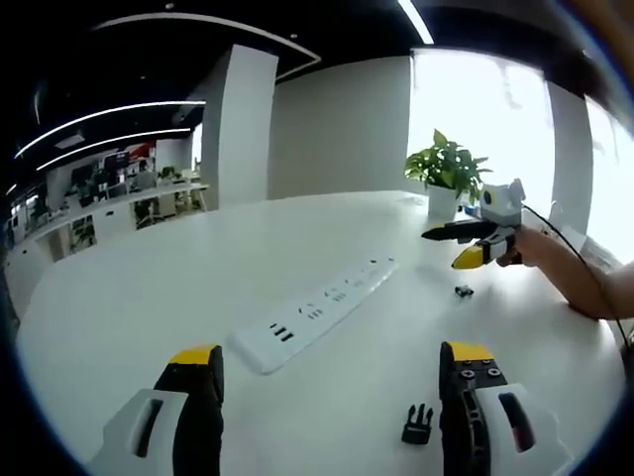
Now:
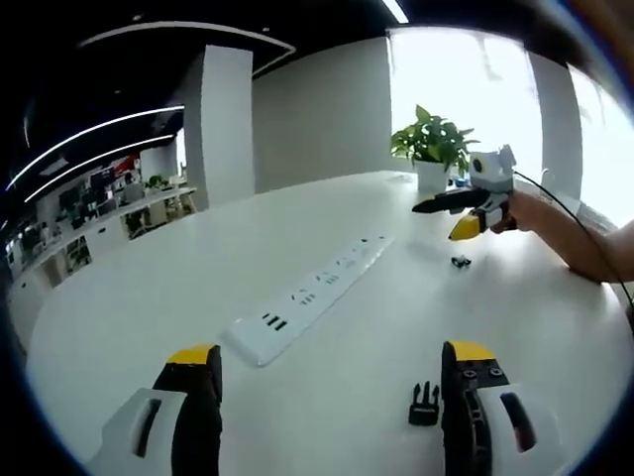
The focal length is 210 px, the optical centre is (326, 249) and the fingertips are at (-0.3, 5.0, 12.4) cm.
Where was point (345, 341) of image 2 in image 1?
[348, 358]
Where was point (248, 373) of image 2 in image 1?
[252, 379]
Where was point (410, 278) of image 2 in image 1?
[414, 303]
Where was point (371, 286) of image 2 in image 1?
[377, 307]
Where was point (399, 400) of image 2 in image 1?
[395, 418]
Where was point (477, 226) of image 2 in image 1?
[481, 257]
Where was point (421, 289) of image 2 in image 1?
[424, 314]
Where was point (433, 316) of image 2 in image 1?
[433, 342]
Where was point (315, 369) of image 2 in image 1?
[318, 382]
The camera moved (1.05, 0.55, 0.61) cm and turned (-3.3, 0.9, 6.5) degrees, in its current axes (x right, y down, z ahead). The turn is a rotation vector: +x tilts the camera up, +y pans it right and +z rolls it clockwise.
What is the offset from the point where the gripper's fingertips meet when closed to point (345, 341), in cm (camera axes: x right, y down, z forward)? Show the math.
In image 1: (348, 358)
Lens distortion: too large to triangulate
Estimated depth ≈ 16.0 cm
Right of the camera ≈ 1.5 cm
Down from the camera ≈ 7.5 cm
From the fingertips = (right, down, depth) − fingertips = (1.5, 7.5, 16.0) − (-0.3, 5.0, 12.4) = (1.8, 2.5, 3.6) cm
Between the fingers? no
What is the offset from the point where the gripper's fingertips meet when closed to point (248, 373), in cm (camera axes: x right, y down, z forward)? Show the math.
In image 1: (252, 379)
Lens distortion: too large to triangulate
Estimated depth ≈ 13.0 cm
Right of the camera ≈ -5.9 cm
Down from the camera ≈ 9.3 cm
From the fingertips = (right, down, depth) − fingertips = (-5.9, 9.3, 13.0) − (-0.3, 5.0, 12.4) = (-5.6, 4.3, 0.6) cm
Between the fingers? no
